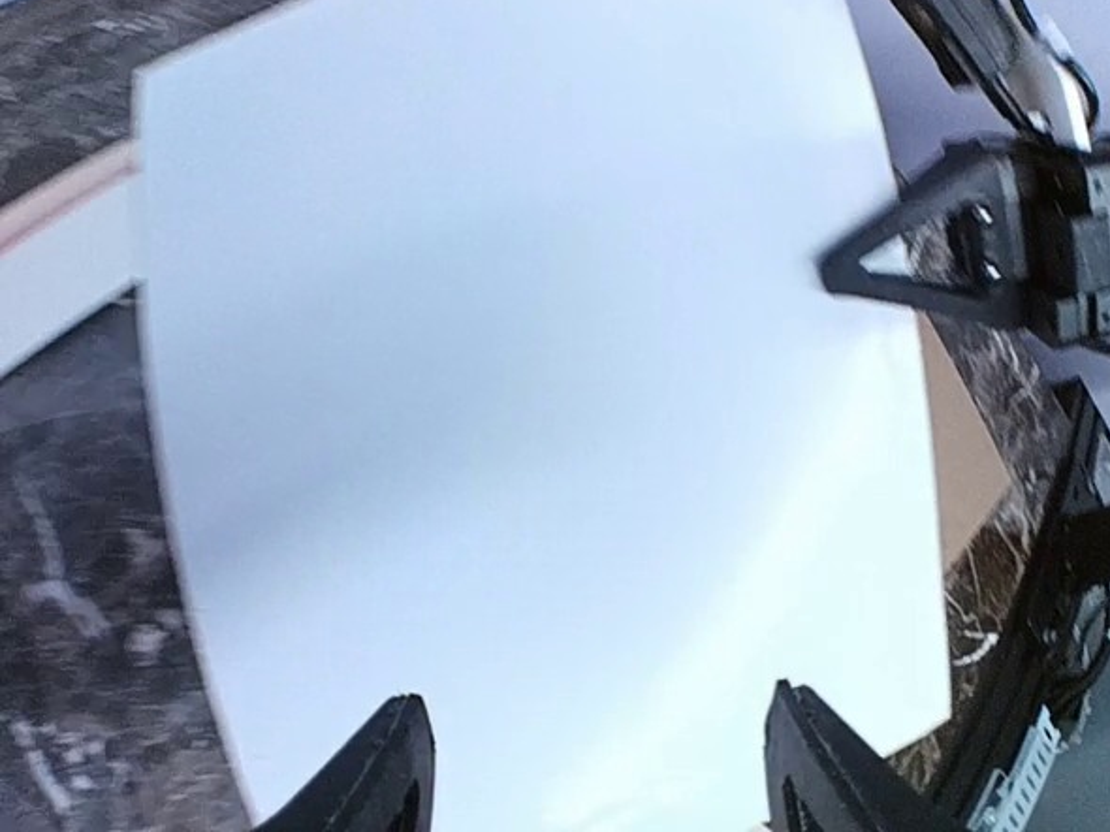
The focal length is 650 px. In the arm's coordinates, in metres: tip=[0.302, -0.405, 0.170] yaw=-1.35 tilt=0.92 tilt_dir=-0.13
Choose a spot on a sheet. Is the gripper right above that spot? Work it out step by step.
Sheet: pixel (533, 445)
Where the gripper would land: (429, 683)
Gap right in the image: about 0.025 m
Gap up in the image: about 0.086 m
Image right, in the arm's axes = (cos(yaw), sin(yaw)) = (cos(-1.35), sin(-1.35)) = (0.219, -0.976)
Image up, in the arm's axes = (-sin(yaw), cos(yaw)) = (0.976, 0.219)
Move = gap right * image right + gap up * image up = 0.025 * (0.219, -0.976) + 0.086 * (0.976, 0.219) = (0.089, -0.006) m
Target = tip + move = (0.302, -0.405) + (0.089, -0.006) = (0.391, -0.411) m
Distance to move = sqrt(0.089^2 + (-0.006)^2) = 0.089 m
Lined up (within 0.02 m)? 0.089 >= 0.02, so no
